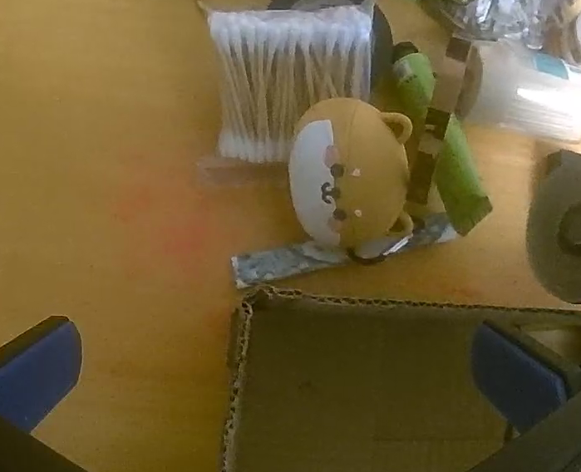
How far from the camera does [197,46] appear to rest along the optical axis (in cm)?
32.9

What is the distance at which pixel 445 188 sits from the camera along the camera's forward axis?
0.30 meters

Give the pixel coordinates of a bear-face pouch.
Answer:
(351, 178)

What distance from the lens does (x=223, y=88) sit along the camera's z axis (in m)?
0.28

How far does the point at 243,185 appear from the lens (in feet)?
1.05

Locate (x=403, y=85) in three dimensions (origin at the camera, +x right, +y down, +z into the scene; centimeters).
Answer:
(6.1, -8.1, 32.4)

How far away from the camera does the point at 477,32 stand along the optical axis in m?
0.34

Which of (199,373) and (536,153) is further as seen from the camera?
(536,153)

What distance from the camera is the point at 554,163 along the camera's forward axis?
34.3 centimetres

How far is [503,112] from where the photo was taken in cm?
30.8

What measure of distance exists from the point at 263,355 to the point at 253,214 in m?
0.07

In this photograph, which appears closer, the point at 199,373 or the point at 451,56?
the point at 451,56

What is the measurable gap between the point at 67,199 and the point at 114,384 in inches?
3.82

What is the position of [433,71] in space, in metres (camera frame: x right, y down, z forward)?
(0.085, -0.097, 0.351)

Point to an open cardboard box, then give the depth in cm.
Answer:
[367, 377], 30.7 cm

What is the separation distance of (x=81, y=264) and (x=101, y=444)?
9.2 cm

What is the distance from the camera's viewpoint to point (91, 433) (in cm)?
28.8

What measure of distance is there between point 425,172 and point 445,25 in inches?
5.28

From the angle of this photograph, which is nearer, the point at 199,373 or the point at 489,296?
the point at 199,373
